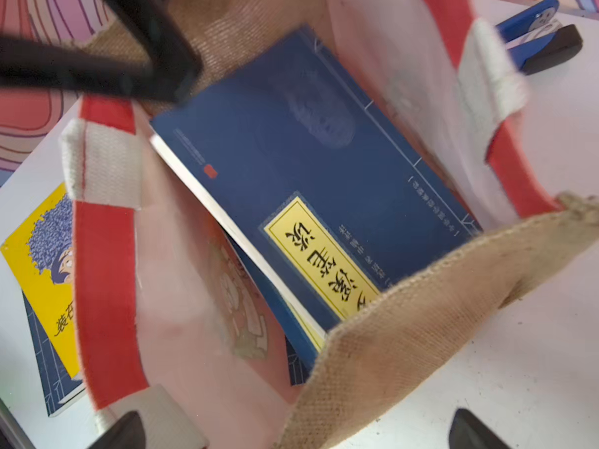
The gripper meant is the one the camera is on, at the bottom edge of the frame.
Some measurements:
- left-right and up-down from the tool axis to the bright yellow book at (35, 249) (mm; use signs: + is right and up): (-323, -103)
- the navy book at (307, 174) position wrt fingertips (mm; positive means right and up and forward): (+3, +29, +140)
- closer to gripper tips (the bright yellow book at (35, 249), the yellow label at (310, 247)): yellow label
